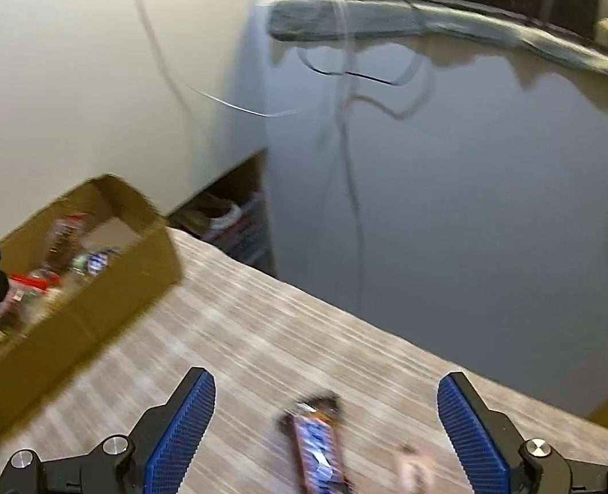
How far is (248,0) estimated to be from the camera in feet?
1.77

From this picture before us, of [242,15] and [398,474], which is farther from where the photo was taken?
[242,15]

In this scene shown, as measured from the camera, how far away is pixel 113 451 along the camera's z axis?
6.4 cm

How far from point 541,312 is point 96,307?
0.70 metres

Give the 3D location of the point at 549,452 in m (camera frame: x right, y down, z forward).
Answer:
(0.058, 0.047, 0.058)

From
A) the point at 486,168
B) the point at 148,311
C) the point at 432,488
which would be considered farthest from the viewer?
the point at 486,168

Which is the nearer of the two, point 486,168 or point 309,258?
point 486,168

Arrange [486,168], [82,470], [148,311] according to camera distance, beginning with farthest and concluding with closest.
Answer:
[486,168] > [148,311] > [82,470]

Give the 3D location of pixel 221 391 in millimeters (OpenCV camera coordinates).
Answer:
(-57, 96, 219)

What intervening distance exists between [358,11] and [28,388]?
62.1cm

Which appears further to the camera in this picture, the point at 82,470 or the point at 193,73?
the point at 193,73

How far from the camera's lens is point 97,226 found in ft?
1.19

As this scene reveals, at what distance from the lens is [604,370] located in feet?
1.70

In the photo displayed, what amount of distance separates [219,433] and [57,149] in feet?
1.39

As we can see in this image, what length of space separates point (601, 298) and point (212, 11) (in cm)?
84.4

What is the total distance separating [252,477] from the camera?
6.89 inches

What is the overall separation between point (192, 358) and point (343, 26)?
526 millimetres

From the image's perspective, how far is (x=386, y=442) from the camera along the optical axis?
0.607 feet

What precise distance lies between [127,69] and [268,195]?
0.49m

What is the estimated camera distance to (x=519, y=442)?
0.215 ft

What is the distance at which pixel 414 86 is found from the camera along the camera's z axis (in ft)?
1.63

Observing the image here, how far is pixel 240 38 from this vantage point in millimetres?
572

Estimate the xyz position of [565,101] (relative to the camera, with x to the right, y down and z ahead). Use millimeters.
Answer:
(356, -214, 361)
